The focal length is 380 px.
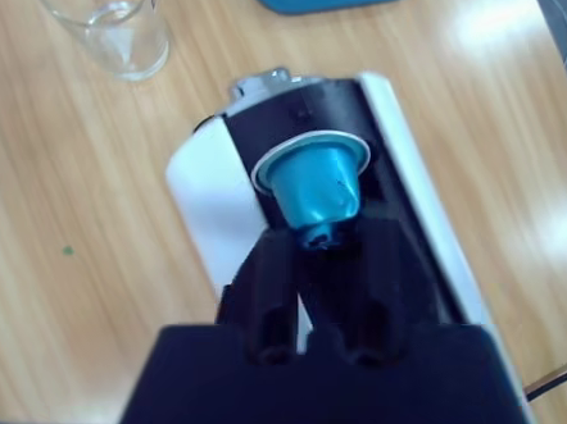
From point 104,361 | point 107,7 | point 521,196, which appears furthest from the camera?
point 521,196

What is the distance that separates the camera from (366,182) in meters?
0.129

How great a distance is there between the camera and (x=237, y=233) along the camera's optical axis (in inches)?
5.11

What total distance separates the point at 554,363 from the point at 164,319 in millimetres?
377

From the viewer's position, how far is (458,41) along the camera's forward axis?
384 millimetres

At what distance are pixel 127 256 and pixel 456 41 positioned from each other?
14.69 inches

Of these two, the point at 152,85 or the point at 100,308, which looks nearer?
the point at 100,308

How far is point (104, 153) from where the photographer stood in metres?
0.334

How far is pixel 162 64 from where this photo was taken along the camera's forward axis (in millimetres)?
348

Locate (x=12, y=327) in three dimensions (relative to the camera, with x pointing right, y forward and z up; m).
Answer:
(-0.207, 0.308, -0.089)

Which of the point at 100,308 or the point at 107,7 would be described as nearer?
the point at 100,308

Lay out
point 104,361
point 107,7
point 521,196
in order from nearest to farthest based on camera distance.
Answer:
point 104,361, point 107,7, point 521,196

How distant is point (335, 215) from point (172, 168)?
0.230 feet

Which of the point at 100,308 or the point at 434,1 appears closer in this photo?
the point at 100,308

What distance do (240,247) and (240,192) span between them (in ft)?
0.061

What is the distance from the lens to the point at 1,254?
12.42 inches

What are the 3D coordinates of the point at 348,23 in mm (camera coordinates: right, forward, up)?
(63, 374, 180)

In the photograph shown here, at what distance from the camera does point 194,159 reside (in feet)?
0.442

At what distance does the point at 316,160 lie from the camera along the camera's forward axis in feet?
0.374

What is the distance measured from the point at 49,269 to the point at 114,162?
9.9 cm

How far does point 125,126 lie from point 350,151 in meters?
0.268

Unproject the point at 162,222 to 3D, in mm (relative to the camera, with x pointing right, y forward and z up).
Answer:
(-100, 331, -9)

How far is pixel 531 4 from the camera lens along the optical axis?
40.0 cm
